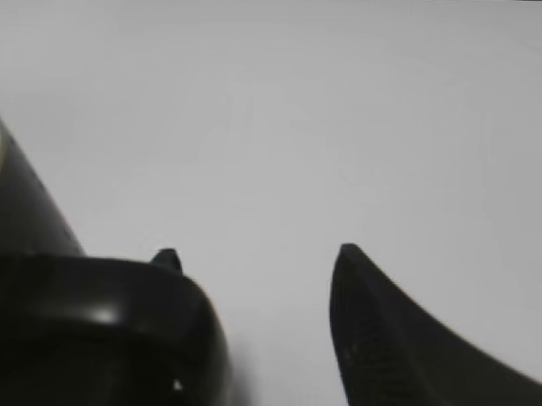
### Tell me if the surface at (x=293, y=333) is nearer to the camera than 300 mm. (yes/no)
yes

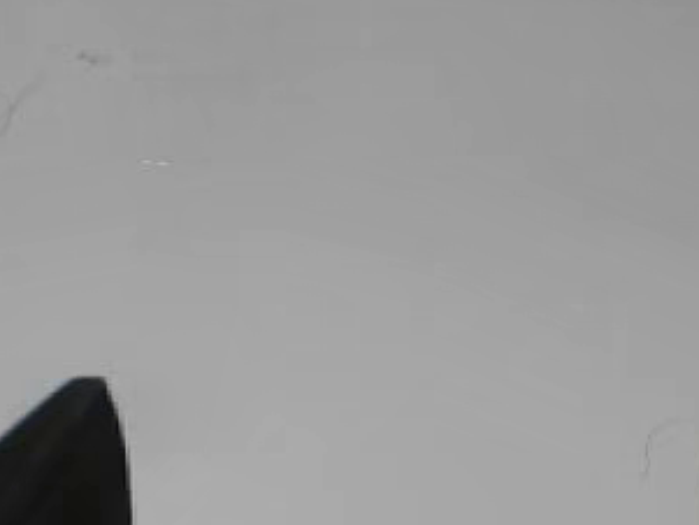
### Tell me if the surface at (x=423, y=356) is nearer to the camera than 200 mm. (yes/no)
no

